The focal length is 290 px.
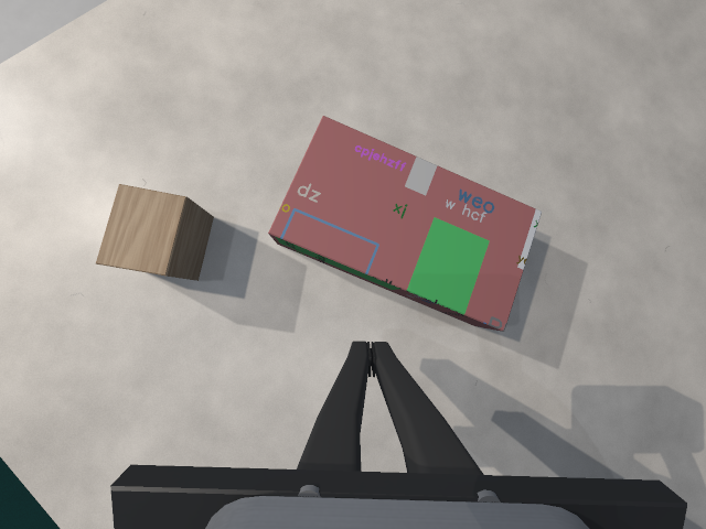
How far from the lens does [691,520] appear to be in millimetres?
220

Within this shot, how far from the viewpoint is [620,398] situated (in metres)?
0.227

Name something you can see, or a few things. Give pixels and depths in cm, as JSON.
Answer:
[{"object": "box", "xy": [407, 226], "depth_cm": 18.7}, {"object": "block", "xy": [156, 234], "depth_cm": 16.6}]

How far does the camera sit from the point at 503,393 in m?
0.218

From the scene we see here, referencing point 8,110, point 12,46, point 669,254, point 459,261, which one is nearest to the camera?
point 459,261

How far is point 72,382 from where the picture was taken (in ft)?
0.627

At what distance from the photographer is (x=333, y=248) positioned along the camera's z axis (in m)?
0.181

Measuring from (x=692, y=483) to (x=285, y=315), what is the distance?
1.112ft

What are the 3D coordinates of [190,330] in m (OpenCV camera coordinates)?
(-0.114, 0.046, 0.202)

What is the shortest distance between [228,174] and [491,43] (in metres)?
0.253

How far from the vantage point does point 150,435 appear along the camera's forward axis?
0.629 ft

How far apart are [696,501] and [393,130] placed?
0.373 metres

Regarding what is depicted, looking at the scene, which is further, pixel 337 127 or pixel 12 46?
pixel 12 46

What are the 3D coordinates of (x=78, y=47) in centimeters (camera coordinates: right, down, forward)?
(-20.7, -16.4, 21.8)

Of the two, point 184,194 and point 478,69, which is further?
point 478,69

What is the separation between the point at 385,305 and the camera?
217mm

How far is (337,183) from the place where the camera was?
7.33 inches

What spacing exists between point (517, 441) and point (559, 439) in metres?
0.034
